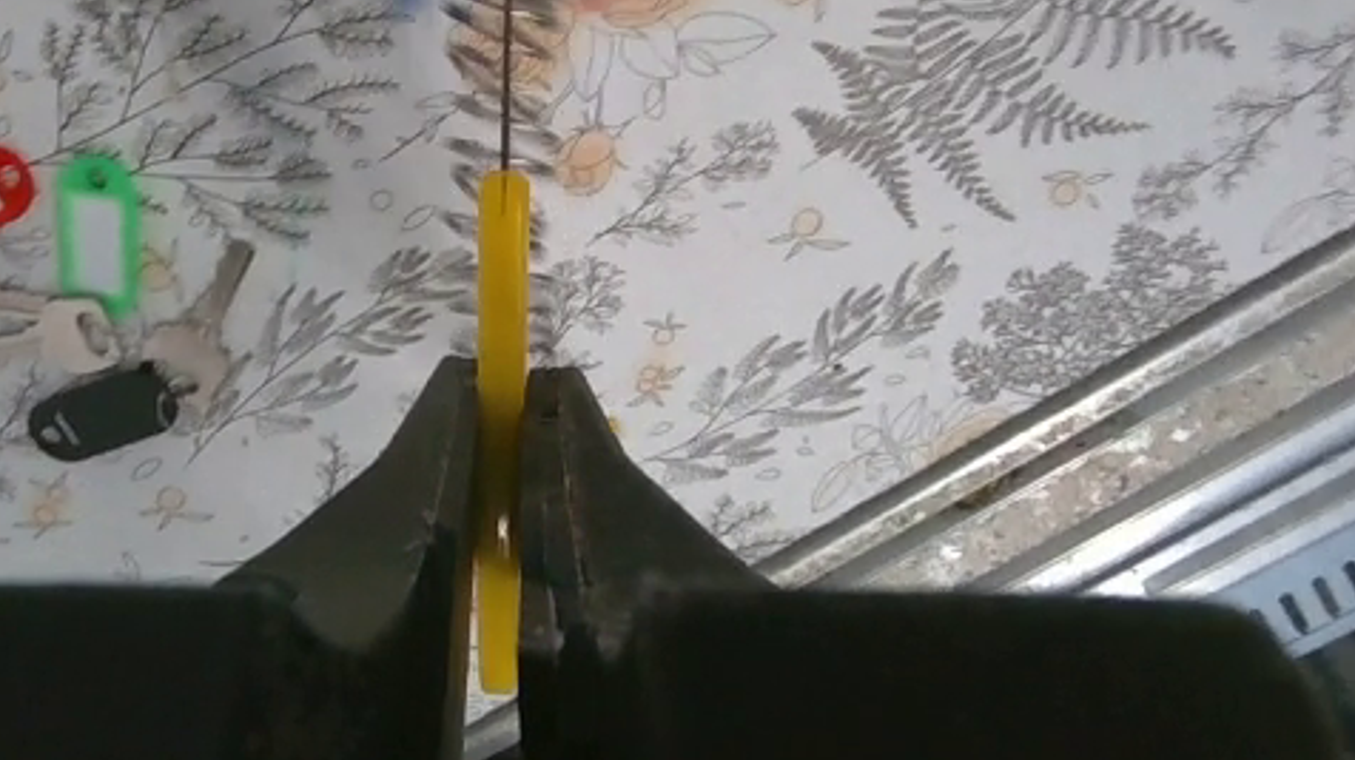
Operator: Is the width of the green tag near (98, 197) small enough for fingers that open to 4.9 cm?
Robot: Yes.
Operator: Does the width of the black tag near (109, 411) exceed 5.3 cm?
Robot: No.
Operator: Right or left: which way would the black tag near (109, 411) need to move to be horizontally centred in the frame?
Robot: Right.
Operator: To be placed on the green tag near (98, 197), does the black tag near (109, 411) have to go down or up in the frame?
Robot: Up.
